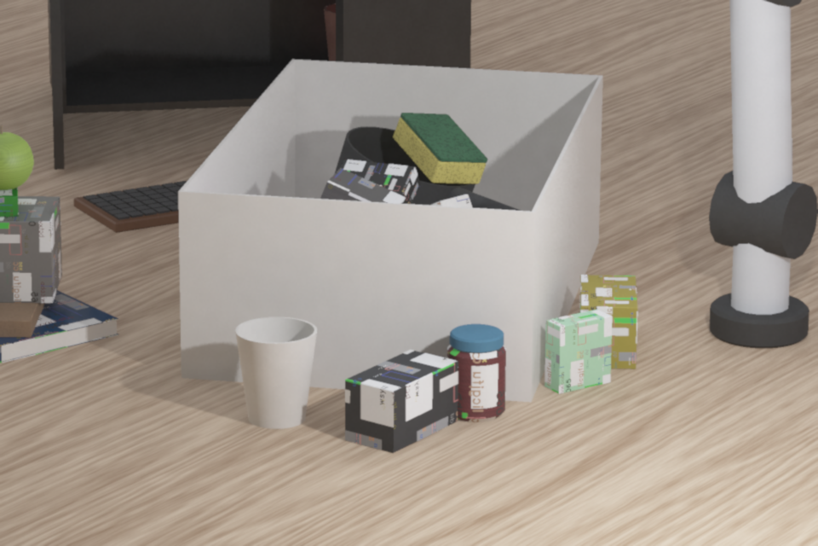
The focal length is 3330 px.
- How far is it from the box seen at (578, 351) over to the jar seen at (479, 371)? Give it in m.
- 0.16 m
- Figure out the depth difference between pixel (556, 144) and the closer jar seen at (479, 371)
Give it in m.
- 0.61 m
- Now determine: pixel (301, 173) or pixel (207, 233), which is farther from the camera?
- Pixel (301, 173)
